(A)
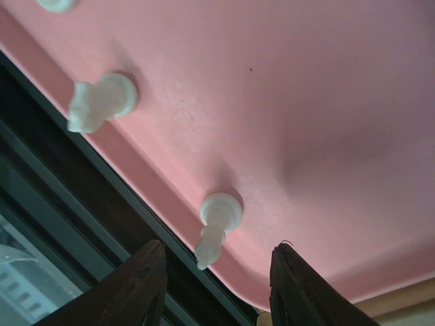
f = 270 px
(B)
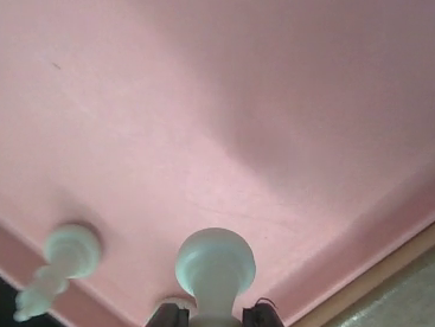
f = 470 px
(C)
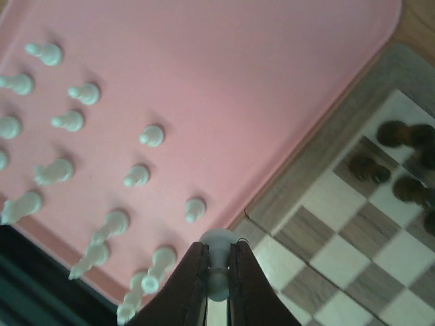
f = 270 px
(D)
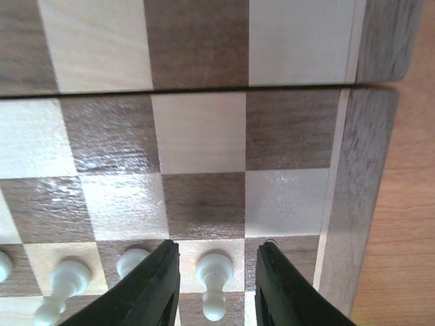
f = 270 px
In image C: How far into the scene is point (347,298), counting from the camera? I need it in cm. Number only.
18.4
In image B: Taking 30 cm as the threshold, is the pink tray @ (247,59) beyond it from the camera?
No.
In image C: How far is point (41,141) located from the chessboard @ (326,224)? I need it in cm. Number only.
22.4
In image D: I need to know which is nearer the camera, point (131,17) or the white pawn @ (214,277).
point (131,17)
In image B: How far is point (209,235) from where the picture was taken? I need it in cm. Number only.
11.5
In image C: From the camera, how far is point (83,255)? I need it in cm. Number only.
22.3
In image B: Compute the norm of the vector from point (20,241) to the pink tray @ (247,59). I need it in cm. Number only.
10.3
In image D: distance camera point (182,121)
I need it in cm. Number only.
9.0
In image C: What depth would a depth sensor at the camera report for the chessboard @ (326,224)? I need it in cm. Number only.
17.8
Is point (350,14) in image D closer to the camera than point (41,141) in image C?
Yes.
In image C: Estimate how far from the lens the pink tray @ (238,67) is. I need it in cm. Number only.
18.8
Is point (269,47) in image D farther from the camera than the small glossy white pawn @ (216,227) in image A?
No.
